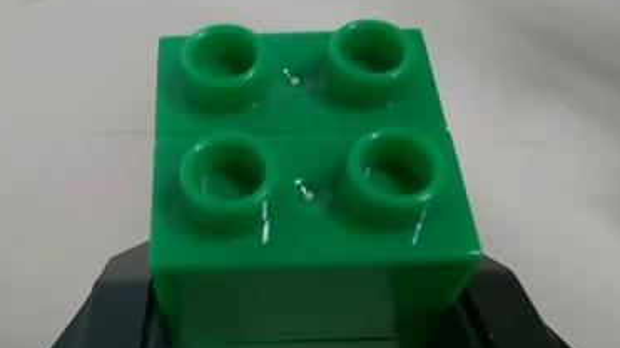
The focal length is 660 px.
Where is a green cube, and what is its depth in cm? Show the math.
Pixel: (313, 225)
Endpoints: (152, 210), (466, 199)
Span in the image = √((466 - 152)² + (210 - 199)²) = 314 px
Real span ≈ 3.3 cm
Depth = focal length × real span / span in the image = 660 × 3.3 / 314 = 6.9 cm
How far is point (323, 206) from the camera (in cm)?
6.9
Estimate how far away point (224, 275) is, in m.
0.068
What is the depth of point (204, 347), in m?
0.082
